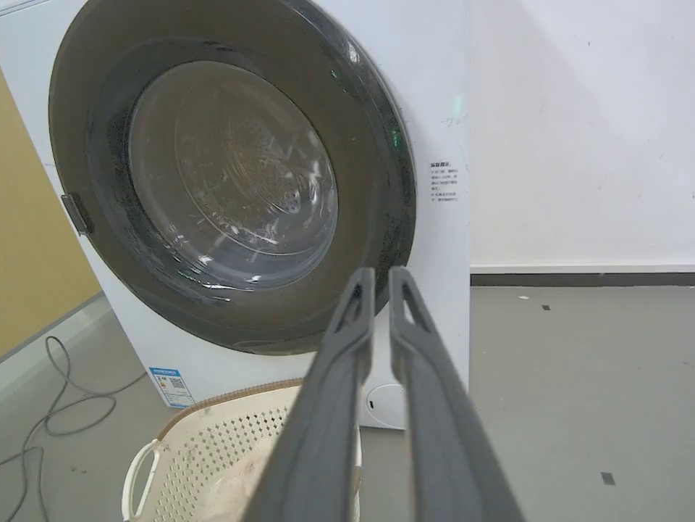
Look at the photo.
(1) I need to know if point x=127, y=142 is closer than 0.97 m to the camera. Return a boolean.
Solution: true
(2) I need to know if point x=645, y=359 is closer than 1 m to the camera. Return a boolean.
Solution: true
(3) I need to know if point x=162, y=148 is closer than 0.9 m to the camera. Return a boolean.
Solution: true
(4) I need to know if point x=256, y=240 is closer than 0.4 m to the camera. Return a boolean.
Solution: false
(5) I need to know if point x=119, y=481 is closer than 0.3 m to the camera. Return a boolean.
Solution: false
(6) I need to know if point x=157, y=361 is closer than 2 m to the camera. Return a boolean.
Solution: true
